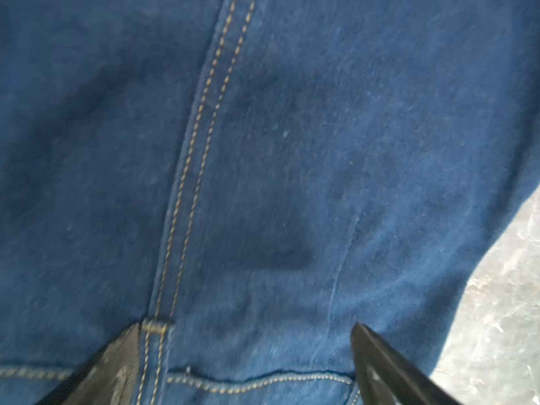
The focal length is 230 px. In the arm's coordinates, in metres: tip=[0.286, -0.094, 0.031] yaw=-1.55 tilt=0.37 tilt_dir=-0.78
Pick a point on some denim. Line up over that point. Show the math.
Denim: pixel (244, 176)
Spot straight below the gripper: (236, 309)
Gap right in the picture ~ 0.005 m
Gap up in the picture ~ 0.059 m
Picture right, in the arm's axes = (cos(yaw), sin(yaw)) = (cos(-1.55), sin(-1.55)) = (0.021, -1.000)
Picture up, in the arm's axes = (-sin(yaw), cos(yaw)) = (1.000, 0.021)
Move = gap right * picture right + gap up * picture up = 0.005 * (0.021, -1.000) + 0.059 * (1.000, 0.021) = (0.059, -0.004) m
Goal = tip + move = (0.286, -0.094) + (0.059, -0.004) = (0.345, -0.098) m
Length of the move = sqrt(0.059**2 + (-0.004)**2) = 0.059 m
Already lined up (within 0.02 m)? 0.059 >= 0.02, so no
